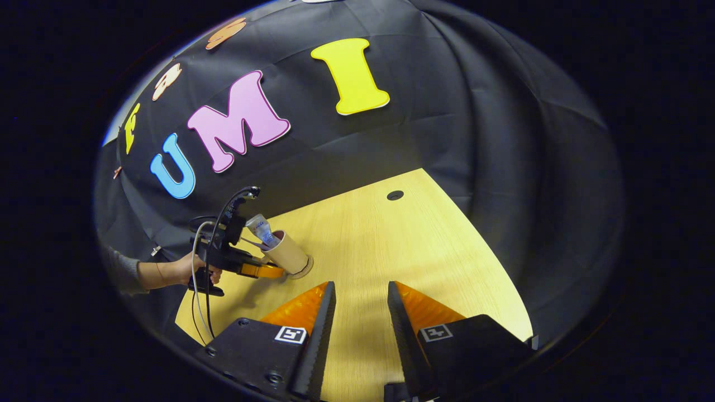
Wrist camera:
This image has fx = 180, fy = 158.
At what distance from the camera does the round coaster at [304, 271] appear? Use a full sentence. The round coaster at [304, 271] sits 40.4 cm from the camera.
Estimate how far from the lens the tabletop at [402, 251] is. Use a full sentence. Relative to the camera, the tabletop at [402, 251] sits at a depth of 37.0 cm.
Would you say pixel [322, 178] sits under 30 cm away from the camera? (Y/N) N.
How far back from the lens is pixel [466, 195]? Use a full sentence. The camera's distance to pixel [466, 195] comes out to 63.8 cm.
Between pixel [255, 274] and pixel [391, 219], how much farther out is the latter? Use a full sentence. Along the optical axis, pixel [391, 219] is offset behind pixel [255, 274] by 16.9 cm.
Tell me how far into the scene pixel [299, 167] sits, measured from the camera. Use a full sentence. Measured from the camera, pixel [299, 167] is 61.7 cm away.
